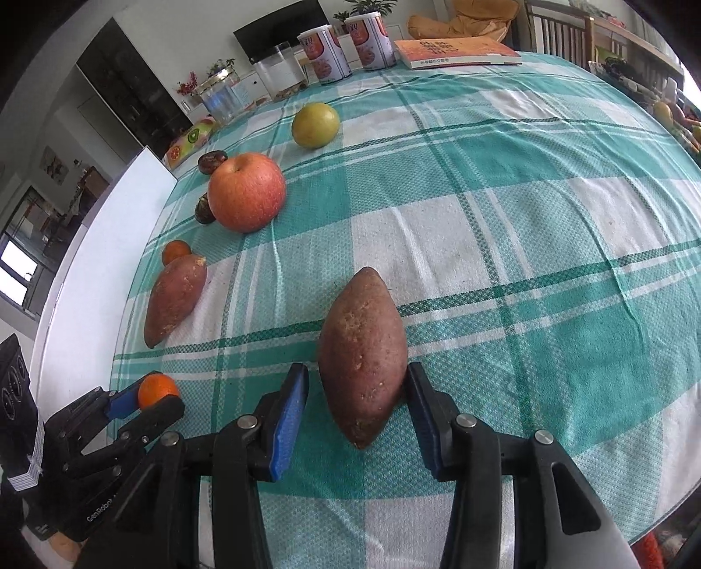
Between the yellow-green fruit and the reddish-brown sweet potato, the object deeper in the scene is the yellow-green fruit.
For the reddish-brown sweet potato, the width is 38 mm.
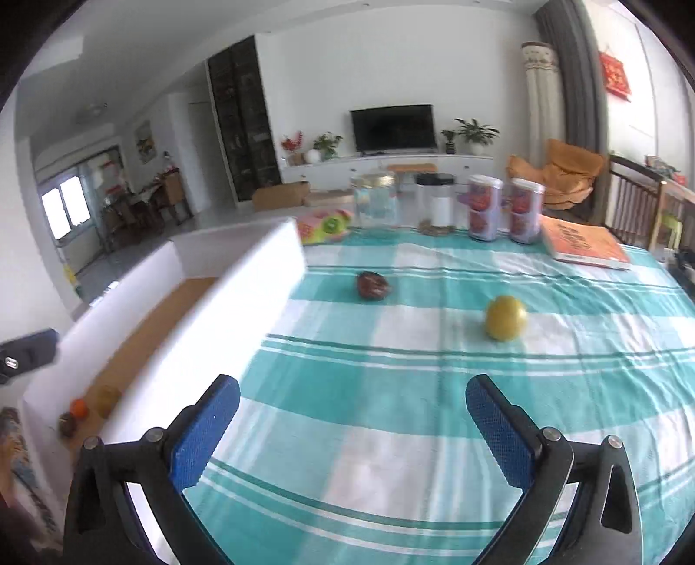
Between the white-lidded container and the dark red fruit at [372, 285], the object deeper in the scene is the white-lidded container.
For the dark red fruit at [372, 285], the width is 42 mm.
